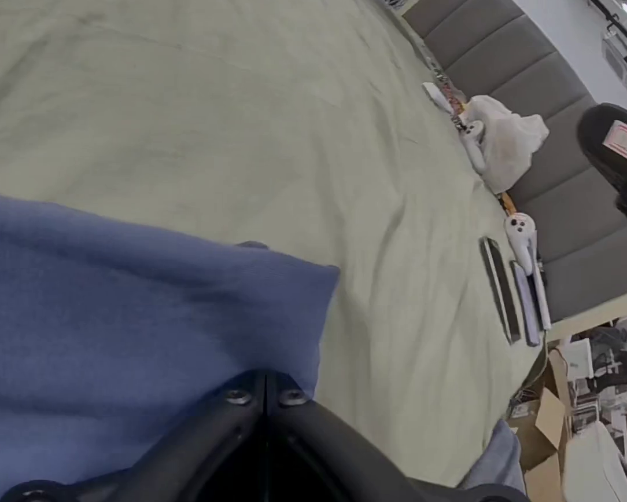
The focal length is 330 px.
Query: From this vantage point, how far off is the surface at <162, 470>, in centimeters? A rough figure will do.
Result: 6
Query: How far is the surface at <85, 85> away from the surface at <206, 177>, in centimeters? A rough figure will do.
Result: 8
Query: The surface at <427, 409> — depth, in centimeters? A rough figure will do.
Result: 23
Query: Estimate the camera's range to the surface at <231, 352>. Report lengths in centimeters. A rough figure will do.
Result: 11
Query: need distance the surface at <251, 125> to the surface at <231, 352>
Report lengths in centimeters. A rough figure will do.
Result: 15
Query: Estimate depth: the surface at <85, 85>. Report lengths in centimeters. A rough figure will do.
Result: 13
Query: Can you tell how far the surface at <251, 125> is from the camera, in centimeters? A rough figure will do.
Result: 20
Query: Estimate how far the surface at <162, 470> lies from the surface at <177, 221> in the physical scene. Report lengths in centimeters. A rough figure will do.
Result: 11
